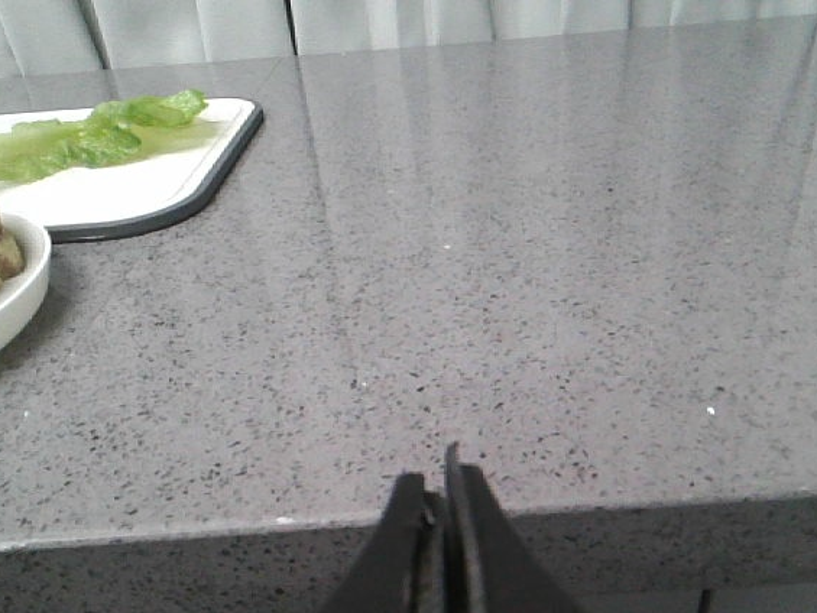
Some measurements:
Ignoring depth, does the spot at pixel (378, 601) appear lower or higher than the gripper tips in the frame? lower
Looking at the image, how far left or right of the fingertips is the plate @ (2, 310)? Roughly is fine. 16 cm to the left
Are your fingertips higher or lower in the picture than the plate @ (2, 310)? lower
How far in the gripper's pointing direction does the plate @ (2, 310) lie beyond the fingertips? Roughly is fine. approximately 16 cm
